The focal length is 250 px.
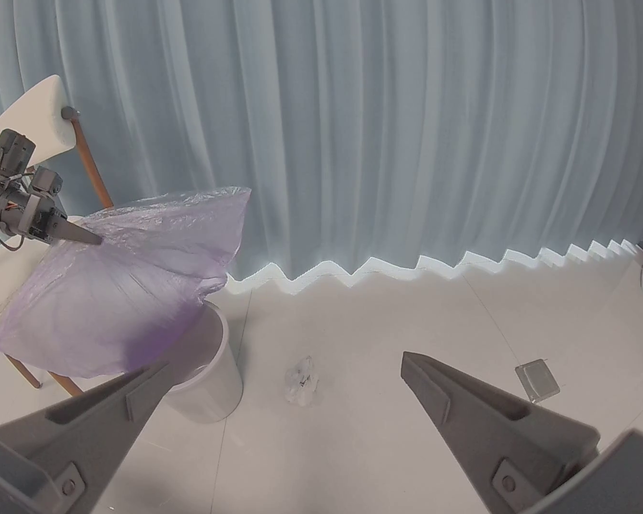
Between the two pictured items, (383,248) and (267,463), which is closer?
(267,463)

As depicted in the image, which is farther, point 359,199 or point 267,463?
point 359,199

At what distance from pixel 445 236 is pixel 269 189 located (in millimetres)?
669

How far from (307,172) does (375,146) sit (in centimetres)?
21.3

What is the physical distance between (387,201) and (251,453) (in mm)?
786

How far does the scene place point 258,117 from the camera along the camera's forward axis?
1.907 ft

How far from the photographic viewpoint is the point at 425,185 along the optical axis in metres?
0.77

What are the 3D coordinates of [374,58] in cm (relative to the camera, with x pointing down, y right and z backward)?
(-50.2, 14.9, -52.0)

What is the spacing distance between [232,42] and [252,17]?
0.277 feet

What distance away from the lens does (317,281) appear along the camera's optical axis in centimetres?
89.4

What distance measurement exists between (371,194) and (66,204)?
1.07m

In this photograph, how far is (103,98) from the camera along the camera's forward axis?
1.541 feet

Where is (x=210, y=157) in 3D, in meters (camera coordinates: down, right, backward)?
(-0.288, -0.315, -0.633)

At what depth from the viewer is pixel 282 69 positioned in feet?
1.73

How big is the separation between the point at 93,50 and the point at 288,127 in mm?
662

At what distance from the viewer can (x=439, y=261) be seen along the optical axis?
0.97 meters

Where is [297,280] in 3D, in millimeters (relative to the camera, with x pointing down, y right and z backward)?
(86, -85, -894)

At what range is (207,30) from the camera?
0.44 meters

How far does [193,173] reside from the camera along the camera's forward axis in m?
0.66

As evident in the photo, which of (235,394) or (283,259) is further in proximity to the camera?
(283,259)

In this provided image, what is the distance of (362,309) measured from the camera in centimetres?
79.5
